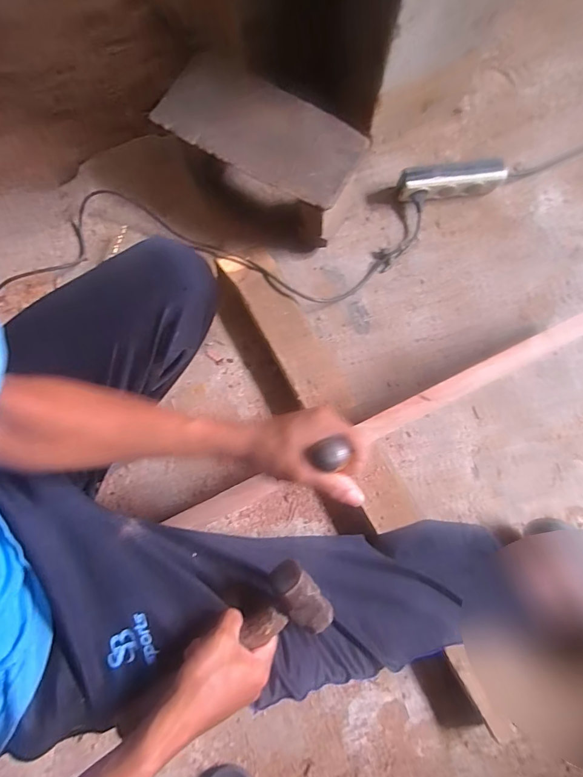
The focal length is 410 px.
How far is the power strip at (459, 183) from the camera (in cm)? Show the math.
Opposite edges: (396, 186), (509, 173)
Actual size ≈ 21.3 cm
Apparent size = √((509 − 396)² + (186 − 173)²) = 114 px
Distance from the camera = focal length × actual size / apparent size = 410 × 21.3 / 114 = 76.6 cm
